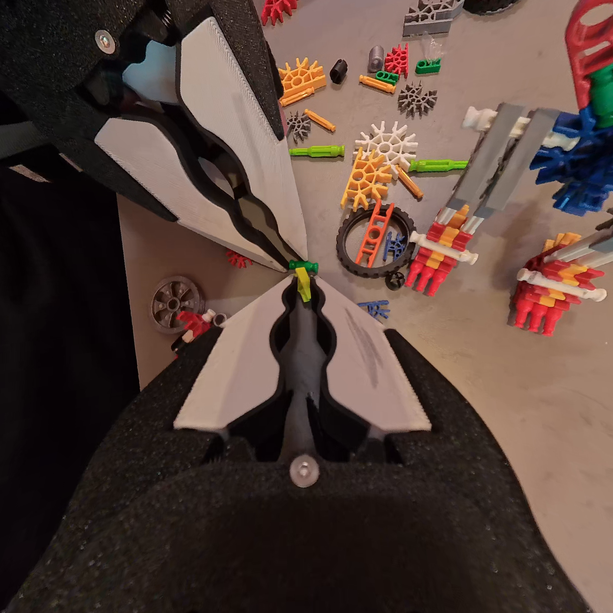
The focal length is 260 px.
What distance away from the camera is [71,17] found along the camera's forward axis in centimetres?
7.9

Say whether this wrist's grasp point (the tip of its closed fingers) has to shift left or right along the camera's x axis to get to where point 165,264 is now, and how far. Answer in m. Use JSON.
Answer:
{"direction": "left", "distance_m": 0.099}

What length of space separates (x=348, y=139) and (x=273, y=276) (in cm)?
10.3

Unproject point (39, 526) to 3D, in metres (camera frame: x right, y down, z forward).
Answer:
(-0.142, 0.117, 0.137)

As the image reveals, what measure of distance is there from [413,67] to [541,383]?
7.99 inches

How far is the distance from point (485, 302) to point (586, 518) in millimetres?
105

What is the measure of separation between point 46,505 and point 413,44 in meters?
0.351

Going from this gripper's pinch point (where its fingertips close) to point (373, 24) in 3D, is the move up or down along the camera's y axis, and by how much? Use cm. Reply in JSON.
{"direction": "up", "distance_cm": 18.0}

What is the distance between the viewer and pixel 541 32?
15.4 cm

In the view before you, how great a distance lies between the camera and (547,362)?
0.423ft

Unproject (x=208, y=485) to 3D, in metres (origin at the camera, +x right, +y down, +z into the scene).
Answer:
(-0.019, 0.034, 0.049)

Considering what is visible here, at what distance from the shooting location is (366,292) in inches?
5.96

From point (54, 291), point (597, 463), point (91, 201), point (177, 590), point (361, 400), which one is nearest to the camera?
point (177, 590)

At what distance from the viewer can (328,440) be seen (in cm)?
14.2

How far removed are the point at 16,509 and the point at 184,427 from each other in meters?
0.149

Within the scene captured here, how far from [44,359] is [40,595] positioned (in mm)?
144

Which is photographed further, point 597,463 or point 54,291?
point 54,291

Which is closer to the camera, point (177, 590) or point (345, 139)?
point (177, 590)

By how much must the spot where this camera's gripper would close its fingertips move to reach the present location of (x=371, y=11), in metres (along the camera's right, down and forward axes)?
(0.045, -0.191, 0.027)

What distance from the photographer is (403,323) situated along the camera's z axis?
14.5 cm

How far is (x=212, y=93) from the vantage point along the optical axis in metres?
0.096

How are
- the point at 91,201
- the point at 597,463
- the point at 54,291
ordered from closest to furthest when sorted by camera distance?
the point at 597,463, the point at 54,291, the point at 91,201

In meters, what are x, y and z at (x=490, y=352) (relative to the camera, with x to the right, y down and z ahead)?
(0.096, 0.024, 0.134)

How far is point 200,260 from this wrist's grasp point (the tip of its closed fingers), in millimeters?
78

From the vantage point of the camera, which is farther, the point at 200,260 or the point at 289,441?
the point at 200,260

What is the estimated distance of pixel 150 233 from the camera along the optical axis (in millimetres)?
186

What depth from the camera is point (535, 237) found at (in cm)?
13.9
